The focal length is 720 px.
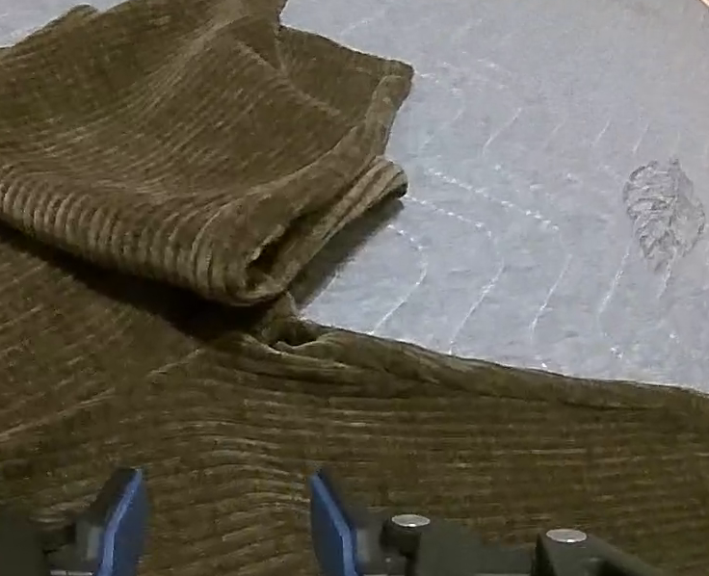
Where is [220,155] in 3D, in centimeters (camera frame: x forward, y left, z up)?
(34.9, 6.5, 6.6)

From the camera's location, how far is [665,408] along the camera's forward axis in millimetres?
328

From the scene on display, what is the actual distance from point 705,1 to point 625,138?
0.62 meters

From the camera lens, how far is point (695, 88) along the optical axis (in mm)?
685

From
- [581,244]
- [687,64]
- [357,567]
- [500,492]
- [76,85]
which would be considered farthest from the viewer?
[687,64]

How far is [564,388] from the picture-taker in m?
0.32

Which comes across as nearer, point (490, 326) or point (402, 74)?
point (490, 326)

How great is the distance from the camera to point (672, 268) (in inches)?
17.41

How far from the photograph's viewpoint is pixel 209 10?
1.484 ft

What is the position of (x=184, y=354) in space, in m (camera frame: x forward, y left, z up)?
(0.273, 0.066, -0.026)

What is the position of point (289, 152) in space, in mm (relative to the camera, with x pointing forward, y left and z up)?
(362, 32, 69)

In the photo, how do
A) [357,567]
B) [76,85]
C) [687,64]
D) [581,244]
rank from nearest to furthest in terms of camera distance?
[357,567], [76,85], [581,244], [687,64]

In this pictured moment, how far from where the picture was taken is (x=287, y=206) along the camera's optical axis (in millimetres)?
284

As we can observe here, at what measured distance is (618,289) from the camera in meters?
0.41

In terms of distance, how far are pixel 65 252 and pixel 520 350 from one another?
219 millimetres

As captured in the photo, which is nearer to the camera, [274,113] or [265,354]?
[265,354]

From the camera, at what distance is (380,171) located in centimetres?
37.4

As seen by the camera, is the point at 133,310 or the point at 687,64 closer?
the point at 133,310

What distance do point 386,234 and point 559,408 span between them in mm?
134

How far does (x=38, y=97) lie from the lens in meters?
0.34

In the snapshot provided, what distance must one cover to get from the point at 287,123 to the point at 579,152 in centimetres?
24.2

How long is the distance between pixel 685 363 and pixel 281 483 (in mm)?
255

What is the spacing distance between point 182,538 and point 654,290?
12.69 inches
